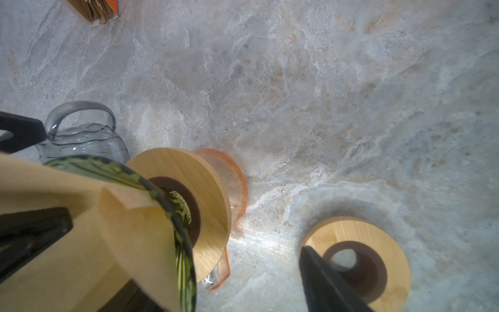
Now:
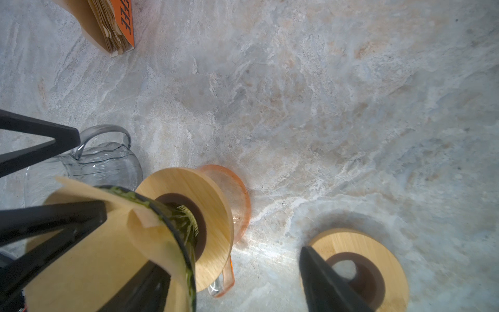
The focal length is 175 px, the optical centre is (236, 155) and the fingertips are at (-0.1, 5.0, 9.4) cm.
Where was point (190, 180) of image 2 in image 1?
[182, 161]
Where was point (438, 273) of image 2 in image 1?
[439, 261]
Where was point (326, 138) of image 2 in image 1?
[330, 121]
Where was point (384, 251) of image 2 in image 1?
[387, 238]
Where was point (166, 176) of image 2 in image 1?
[154, 157]
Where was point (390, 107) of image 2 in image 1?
[399, 88]
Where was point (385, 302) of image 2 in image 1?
[386, 291]
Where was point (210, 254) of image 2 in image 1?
[204, 244]
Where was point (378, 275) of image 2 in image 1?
[380, 264]
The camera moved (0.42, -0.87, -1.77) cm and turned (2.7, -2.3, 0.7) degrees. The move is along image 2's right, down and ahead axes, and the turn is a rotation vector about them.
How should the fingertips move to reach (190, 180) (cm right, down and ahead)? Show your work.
Match in image 1: (182, 161)
Lens distortion: small, but non-square pixels can throw off triangulation
Depth by eye: about 14.7 cm
Right of the camera: about -3.8 cm
Down from the camera: about 1.9 cm
From the fingertips = (right, down, depth) - fingertips = (-3.8, 1.9, 14.7) - (-0.1, 5.0, 9.4) = (-3.7, -3.1, 5.3) cm
Between the fingers? no
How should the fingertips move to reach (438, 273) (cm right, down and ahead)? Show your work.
Match in image 1: (439, 261)
Lens distortion: small
With the camera's turn undone = (439, 261) rotated by (-2.7, 2.3, -0.7) degrees = (465, 276)
Parallax in x = 465 - 438 = 27 px
Pixels from centre = 465 - 236 = 229 px
Depth = (focal length * move right - pixels from centre * move ahead) / parallax = (175 * 0.42 - 229 * (-1.77)) / 27 = (73.5 - (-405.33)) / 27 = 478.83 / 27 = 17.7 cm
Right of the camera: about 20.5 cm
Down from the camera: about 11.1 cm
From the fingertips = (right, down, depth) - fingertips = (20.5, 11.1, 17.7) - (-0.1, 5.0, 9.4) = (20.6, 6.1, 8.3) cm
Between the fingers? no
